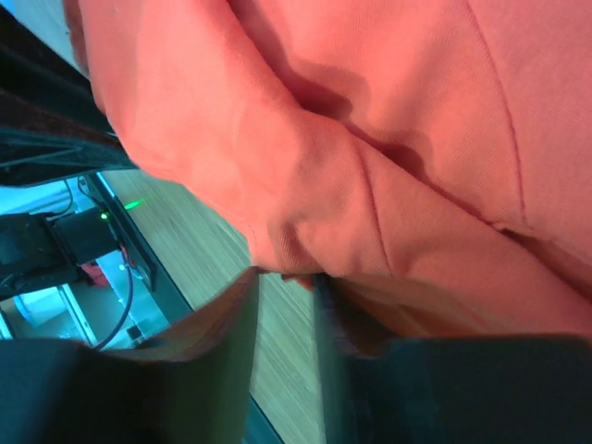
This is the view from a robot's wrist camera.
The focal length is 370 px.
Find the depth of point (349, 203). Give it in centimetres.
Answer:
It's 10 cm away.
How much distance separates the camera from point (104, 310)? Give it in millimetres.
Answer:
I'd estimate 1925 mm.
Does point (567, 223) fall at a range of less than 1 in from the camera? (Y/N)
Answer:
N
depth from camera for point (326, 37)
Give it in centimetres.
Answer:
Its depth is about 10 cm.
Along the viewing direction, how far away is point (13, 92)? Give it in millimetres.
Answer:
Estimated at 183 mm.
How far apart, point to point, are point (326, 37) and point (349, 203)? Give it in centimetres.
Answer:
About 5 cm apart.
